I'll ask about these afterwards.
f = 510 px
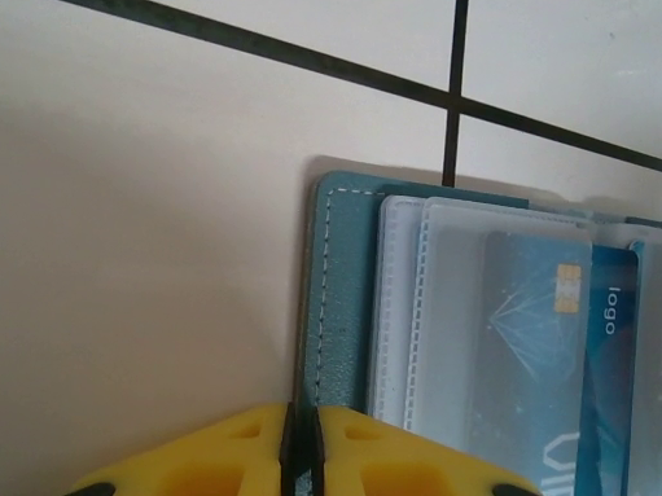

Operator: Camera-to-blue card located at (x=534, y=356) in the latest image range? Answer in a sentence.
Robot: By my estimate, the blue card located at (x=534, y=356) in the latest image is 115 mm from the camera.
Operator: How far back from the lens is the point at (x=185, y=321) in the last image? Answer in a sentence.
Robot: From where the picture was taken, the point at (x=185, y=321) in the last image is about 84 mm away.
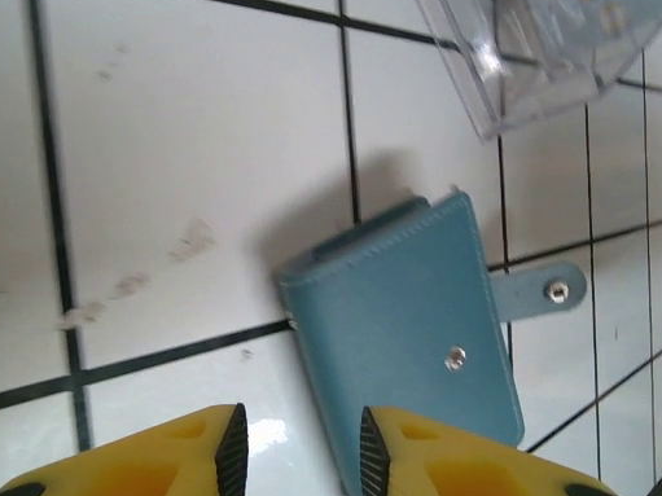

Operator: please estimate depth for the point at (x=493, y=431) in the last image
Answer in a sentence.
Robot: From the lens, the point at (x=493, y=431) in the last image is about 195 mm away.
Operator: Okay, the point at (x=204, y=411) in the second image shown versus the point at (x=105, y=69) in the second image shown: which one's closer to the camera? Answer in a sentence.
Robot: Between the point at (x=204, y=411) in the second image shown and the point at (x=105, y=69) in the second image shown, the lens is nearest to the point at (x=204, y=411) in the second image shown.
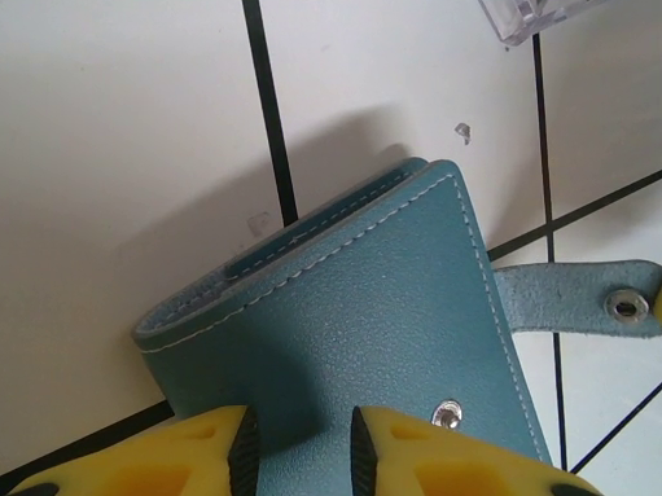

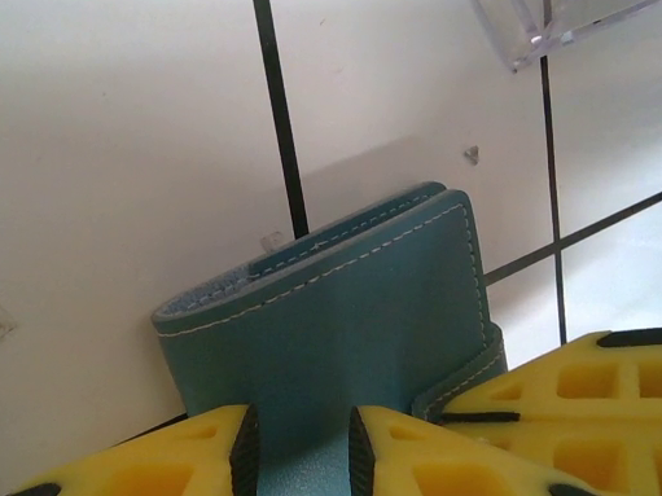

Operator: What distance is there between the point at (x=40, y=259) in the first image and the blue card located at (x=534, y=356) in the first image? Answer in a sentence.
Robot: A string stretched from the point at (x=40, y=259) in the first image to the blue card located at (x=534, y=356) in the first image would measure 99 mm.
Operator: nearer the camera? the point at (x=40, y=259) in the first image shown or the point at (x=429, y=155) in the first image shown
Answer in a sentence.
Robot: Comparing how far the point at (x=40, y=259) in the first image shown and the point at (x=429, y=155) in the first image shown are from the camera, the nearer is the point at (x=40, y=259) in the first image shown.
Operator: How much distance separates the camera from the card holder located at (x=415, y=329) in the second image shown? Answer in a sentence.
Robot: The camera depth at the card holder located at (x=415, y=329) in the second image shown is 169 mm.
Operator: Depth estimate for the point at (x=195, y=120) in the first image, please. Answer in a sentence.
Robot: The distance between the camera and the point at (x=195, y=120) in the first image comes out to 84 mm.
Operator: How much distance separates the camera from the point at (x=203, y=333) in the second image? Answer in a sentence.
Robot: The camera sees the point at (x=203, y=333) in the second image at a depth of 144 mm.
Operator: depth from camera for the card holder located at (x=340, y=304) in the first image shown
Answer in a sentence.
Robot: Measured from the camera, the card holder located at (x=340, y=304) in the first image shown is 96 mm away.
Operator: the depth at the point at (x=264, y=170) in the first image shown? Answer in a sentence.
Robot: The point at (x=264, y=170) in the first image shown sits 91 mm from the camera.
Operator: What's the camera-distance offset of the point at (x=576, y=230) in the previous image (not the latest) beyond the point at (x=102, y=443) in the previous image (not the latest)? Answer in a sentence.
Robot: Seen from the camera, the point at (x=576, y=230) in the previous image (not the latest) lies further off than the point at (x=102, y=443) in the previous image (not the latest) by about 97 mm.
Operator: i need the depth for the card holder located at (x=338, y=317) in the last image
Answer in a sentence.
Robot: The card holder located at (x=338, y=317) in the last image appears at a camera distance of 100 mm.
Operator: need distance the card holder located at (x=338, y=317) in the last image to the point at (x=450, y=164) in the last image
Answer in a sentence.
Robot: The card holder located at (x=338, y=317) in the last image and the point at (x=450, y=164) in the last image are 64 mm apart.
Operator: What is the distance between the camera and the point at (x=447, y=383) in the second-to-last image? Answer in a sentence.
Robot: The range from the camera to the point at (x=447, y=383) in the second-to-last image is 114 mm.
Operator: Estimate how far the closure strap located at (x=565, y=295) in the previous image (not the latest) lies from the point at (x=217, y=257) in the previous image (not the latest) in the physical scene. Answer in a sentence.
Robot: Taking depth into account, the point at (x=217, y=257) in the previous image (not the latest) and the closure strap located at (x=565, y=295) in the previous image (not the latest) are 91 mm apart.
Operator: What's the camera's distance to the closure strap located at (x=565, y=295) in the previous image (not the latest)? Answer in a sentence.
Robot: The image puts the closure strap located at (x=565, y=295) in the previous image (not the latest) at a depth of 136 mm.
